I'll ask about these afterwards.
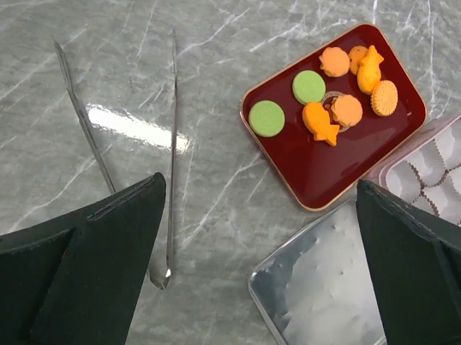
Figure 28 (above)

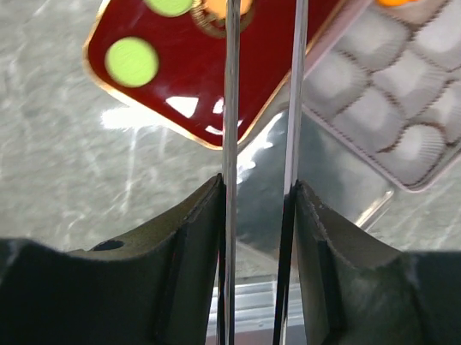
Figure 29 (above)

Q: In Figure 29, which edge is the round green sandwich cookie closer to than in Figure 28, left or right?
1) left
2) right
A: 1
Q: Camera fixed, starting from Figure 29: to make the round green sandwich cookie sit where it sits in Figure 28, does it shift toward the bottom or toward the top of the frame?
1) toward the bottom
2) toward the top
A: 1
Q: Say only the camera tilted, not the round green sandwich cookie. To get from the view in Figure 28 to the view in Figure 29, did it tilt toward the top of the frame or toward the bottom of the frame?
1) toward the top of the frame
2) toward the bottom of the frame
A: 2
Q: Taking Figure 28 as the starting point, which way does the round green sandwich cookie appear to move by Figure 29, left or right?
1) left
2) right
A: 1
